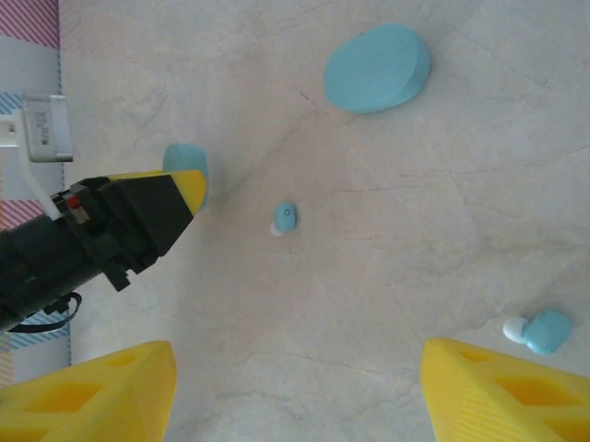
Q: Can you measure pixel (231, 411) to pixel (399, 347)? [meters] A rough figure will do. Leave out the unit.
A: 0.20
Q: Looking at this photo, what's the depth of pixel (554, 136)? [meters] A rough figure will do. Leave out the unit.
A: 0.17
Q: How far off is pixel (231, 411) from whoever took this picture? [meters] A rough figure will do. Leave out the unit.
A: 0.34
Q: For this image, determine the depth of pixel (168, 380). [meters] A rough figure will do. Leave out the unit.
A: 0.09
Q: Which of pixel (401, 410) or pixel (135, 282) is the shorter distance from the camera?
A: pixel (401, 410)
